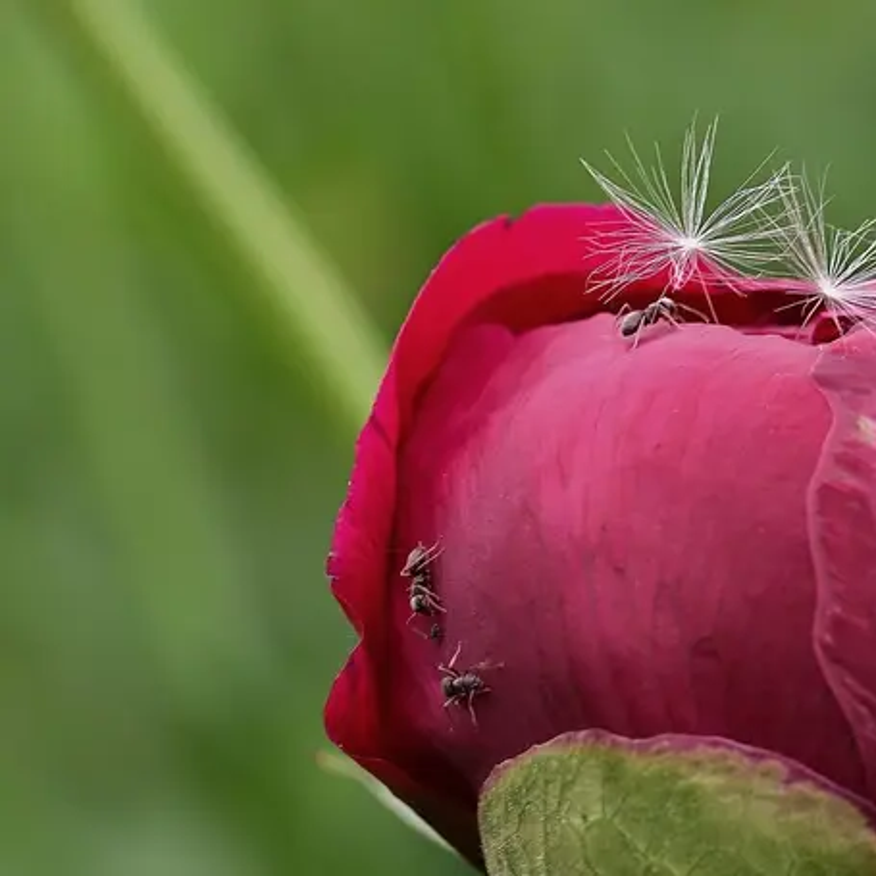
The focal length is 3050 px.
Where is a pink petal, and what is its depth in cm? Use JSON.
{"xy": [618, 541], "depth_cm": 14.2}
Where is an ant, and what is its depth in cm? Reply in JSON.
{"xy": [651, 316], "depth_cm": 15.0}
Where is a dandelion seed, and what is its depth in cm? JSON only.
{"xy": [682, 224], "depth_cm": 15.9}
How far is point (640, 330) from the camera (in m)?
0.149
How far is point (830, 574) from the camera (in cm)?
13.7
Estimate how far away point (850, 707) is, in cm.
13.8
